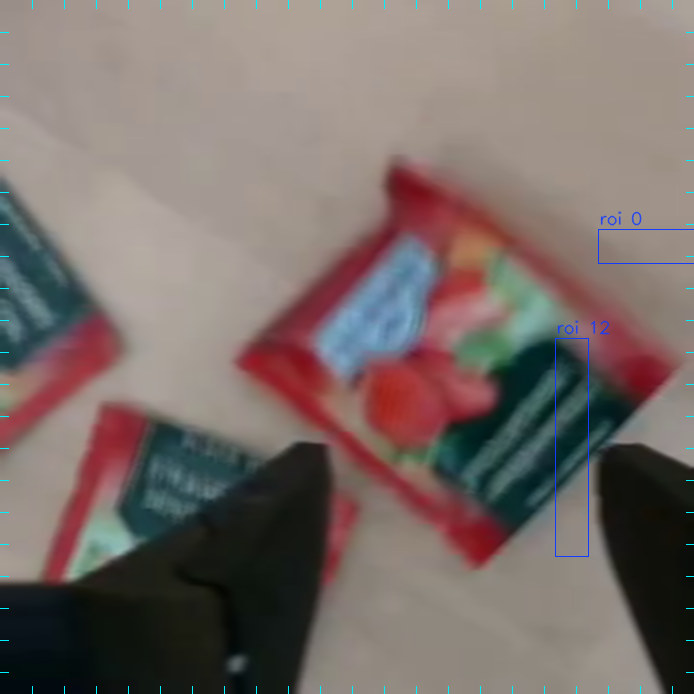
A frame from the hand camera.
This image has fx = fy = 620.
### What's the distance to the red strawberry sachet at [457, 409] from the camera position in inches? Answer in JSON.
{"result_in": 6}

